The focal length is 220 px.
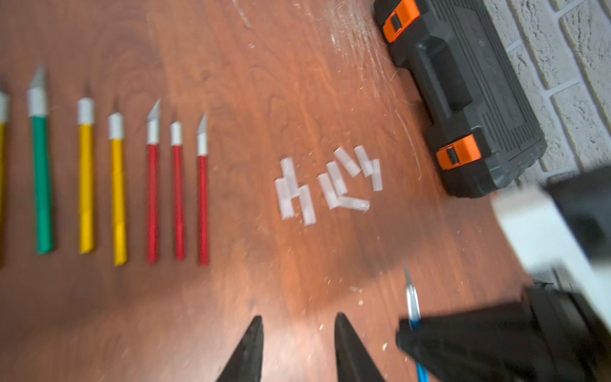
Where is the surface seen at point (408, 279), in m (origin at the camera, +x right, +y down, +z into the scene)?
(0.139, 0.113, 0.294)

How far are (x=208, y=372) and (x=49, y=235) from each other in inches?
5.96

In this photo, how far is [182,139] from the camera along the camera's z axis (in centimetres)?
20.8

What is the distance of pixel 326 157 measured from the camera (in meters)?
0.28

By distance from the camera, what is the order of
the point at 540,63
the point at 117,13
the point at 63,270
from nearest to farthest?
the point at 63,270
the point at 117,13
the point at 540,63

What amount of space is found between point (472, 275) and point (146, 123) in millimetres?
495

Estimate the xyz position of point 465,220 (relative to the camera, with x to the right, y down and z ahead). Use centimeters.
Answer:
(28.8, 5.1, 39.6)

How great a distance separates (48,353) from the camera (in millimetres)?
137

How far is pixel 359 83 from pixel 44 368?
43.1cm

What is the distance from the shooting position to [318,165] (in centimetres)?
27.5

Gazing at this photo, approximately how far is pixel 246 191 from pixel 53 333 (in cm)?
16.4

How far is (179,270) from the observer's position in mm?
181

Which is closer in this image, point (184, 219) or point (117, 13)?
point (184, 219)

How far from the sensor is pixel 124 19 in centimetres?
21.5

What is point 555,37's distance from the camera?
44.3 cm

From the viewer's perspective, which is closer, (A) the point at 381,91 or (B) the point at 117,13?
(B) the point at 117,13

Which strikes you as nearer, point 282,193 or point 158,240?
point 158,240

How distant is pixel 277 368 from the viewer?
19.5 cm

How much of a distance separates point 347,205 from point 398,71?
29.0cm

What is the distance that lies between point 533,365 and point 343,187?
0.20 m

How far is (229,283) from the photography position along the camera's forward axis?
19.5 centimetres

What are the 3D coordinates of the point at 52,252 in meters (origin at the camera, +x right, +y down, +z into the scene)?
(-0.181, 0.041, 0.150)

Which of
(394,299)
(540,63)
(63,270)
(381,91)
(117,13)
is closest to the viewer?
(63,270)
